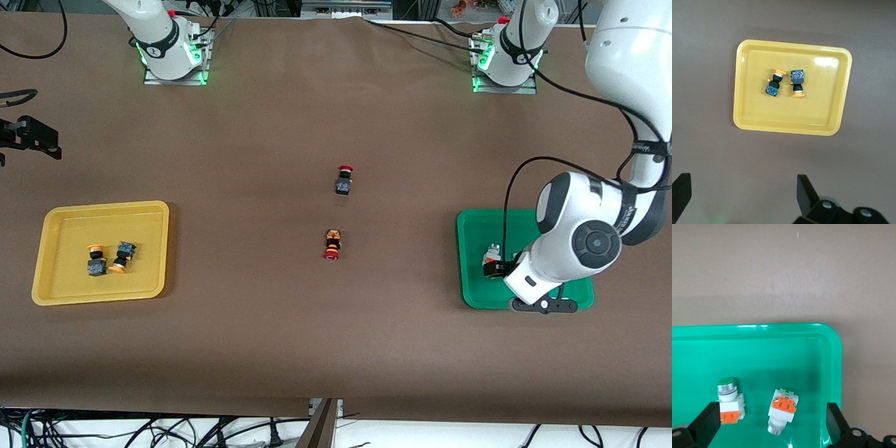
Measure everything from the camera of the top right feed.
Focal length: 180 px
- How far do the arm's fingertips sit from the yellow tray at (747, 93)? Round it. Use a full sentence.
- Distance from the claw tips to the yellow tray at (747, 93) is estimated at 42 cm.
